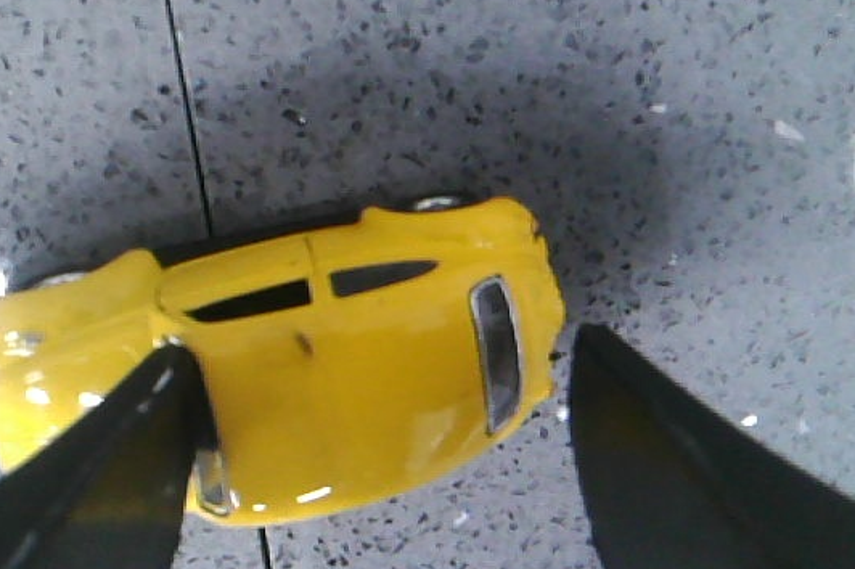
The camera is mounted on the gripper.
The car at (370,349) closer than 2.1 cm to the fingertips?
yes

